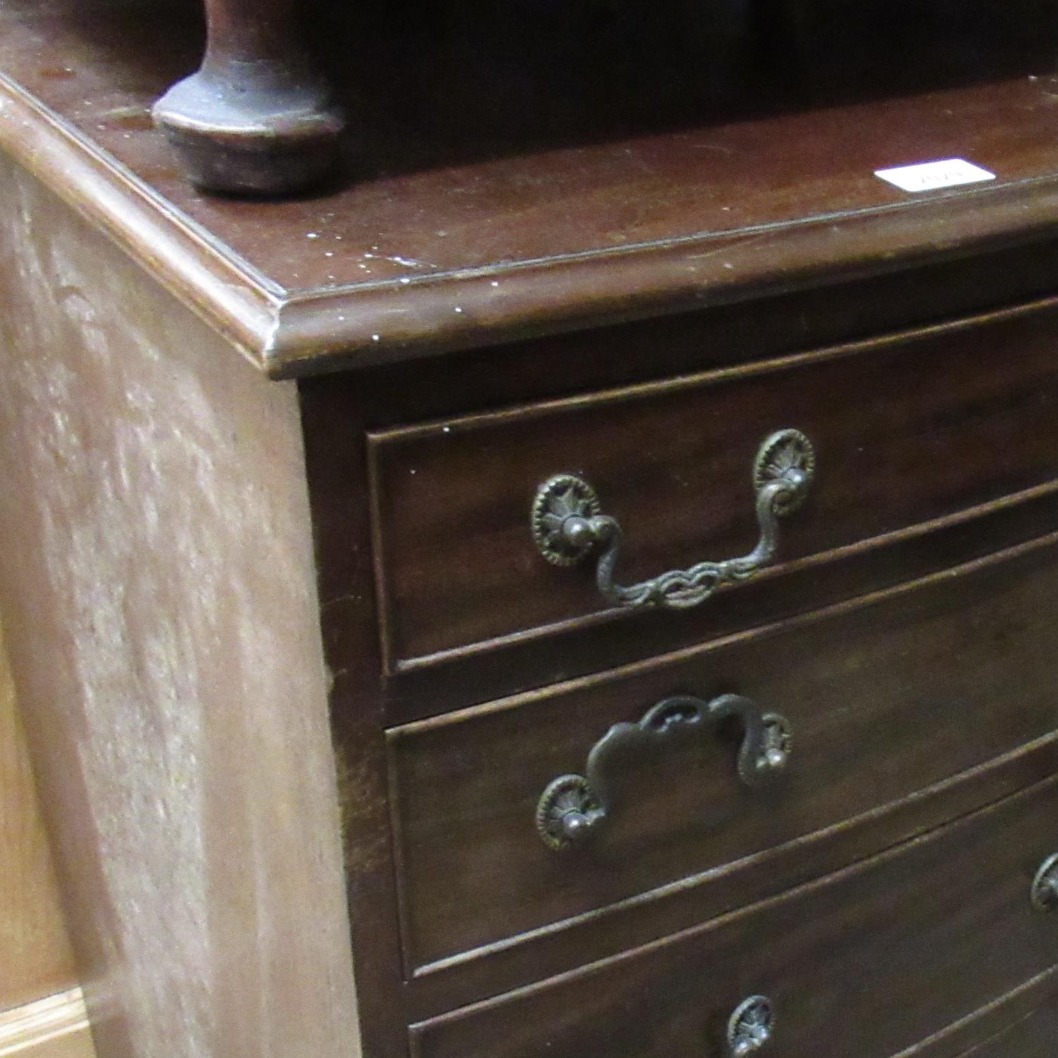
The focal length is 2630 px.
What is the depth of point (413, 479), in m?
1.044
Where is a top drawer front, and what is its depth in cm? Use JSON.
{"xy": [851, 424], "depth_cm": 115.5}
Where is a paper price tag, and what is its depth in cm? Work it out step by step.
Position in the image: (935, 175)
Opposite edges: (874, 175), (994, 172)
Apparent span = sqrt((994 - 874)^2 + (175 - 172)^2) = 120 px
Physical span: about 5.3 cm
Distance = focal length * physical span / apparent span = 2630 * 5.3 / 120 = 116.2 cm
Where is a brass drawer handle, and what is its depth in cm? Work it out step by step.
Position in the image: (674, 591)
Opposite edges: (542, 552), (806, 497)
Apparent span = sqrt((806 - 542)^2 + (552 - 497)^2) = 270 px
Physical span: about 11.5 cm
Distance = focal length * physical span / apparent span = 2630 * 11.5 / 270 = 112.0 cm
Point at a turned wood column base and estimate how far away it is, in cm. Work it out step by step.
Position in the image: (251, 132)
Opposite edges: (156, 121), (338, 140)
Apparent span = sqrt((338 - 156)^2 + (140 - 121)^2) = 183 px
Physical span: about 7.3 cm
Distance = focal length * physical span / apparent span = 2630 * 7.3 / 183 = 104.9 cm
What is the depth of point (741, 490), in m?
1.132
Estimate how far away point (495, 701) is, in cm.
111.4
